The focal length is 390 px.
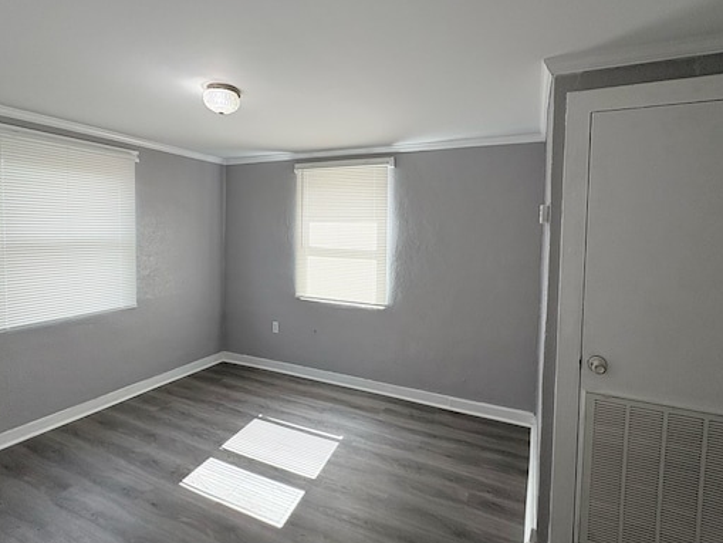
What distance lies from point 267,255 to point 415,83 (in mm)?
2727

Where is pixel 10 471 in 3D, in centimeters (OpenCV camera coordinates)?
(-215, 122, 256)

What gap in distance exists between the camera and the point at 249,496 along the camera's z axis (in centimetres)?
235

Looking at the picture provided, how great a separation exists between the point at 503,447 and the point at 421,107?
2441mm

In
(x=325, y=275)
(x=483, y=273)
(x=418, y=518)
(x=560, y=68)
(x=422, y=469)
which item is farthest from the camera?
(x=325, y=275)

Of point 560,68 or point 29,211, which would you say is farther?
point 29,211

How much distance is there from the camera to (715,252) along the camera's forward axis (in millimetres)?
1521

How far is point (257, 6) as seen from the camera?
4.40ft

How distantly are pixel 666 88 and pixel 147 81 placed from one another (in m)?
2.50

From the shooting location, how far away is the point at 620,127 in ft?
5.34

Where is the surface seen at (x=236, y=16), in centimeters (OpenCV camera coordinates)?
(-46, -95, 141)

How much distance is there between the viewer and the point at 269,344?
4.34 meters

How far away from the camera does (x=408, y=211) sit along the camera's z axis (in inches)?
137

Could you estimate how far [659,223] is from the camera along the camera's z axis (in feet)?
5.24

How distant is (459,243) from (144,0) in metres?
2.66

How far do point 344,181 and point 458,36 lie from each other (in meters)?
2.30

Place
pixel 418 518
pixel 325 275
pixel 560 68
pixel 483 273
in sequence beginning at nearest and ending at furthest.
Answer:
pixel 560 68 → pixel 418 518 → pixel 483 273 → pixel 325 275

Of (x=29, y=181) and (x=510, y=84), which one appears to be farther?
(x=29, y=181)

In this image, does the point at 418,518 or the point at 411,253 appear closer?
the point at 418,518

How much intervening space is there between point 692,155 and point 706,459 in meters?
1.25

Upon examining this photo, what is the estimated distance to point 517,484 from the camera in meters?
2.48

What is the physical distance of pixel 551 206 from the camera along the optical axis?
1844mm

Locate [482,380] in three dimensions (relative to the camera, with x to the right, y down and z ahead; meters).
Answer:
(1.02, 0.90, 3.32)
